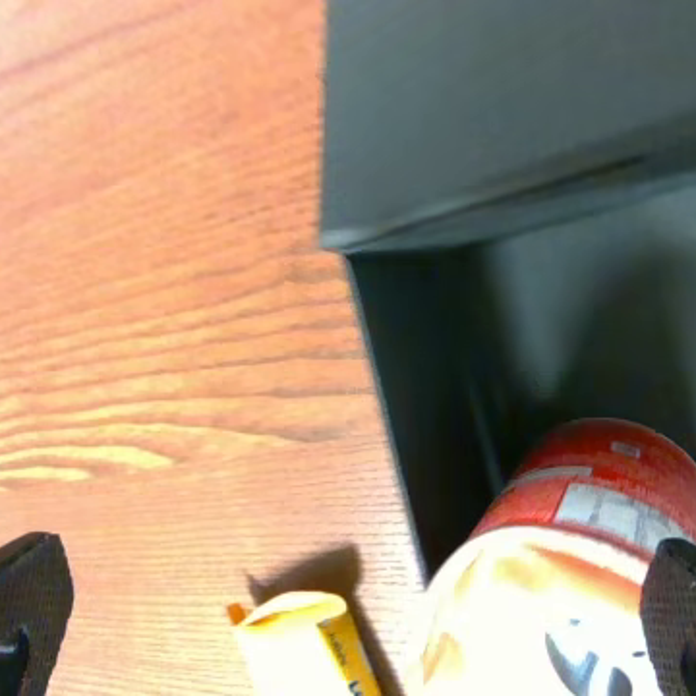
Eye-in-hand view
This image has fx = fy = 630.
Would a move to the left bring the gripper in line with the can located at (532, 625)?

No.

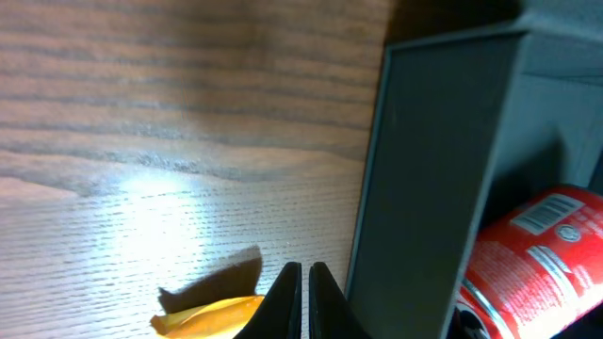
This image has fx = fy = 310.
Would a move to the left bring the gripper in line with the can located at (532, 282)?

No.

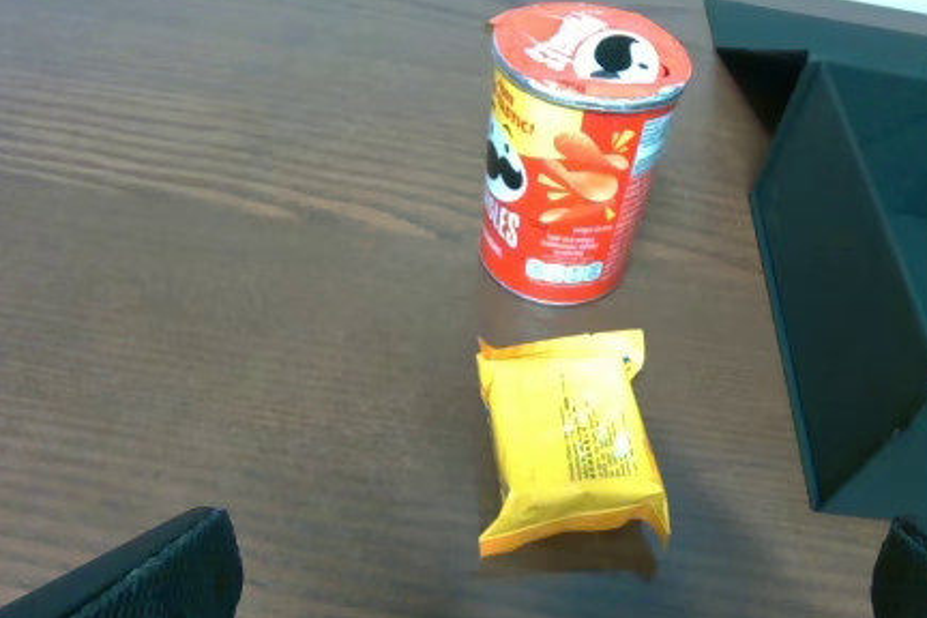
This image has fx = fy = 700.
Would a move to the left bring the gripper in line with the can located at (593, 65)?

No.

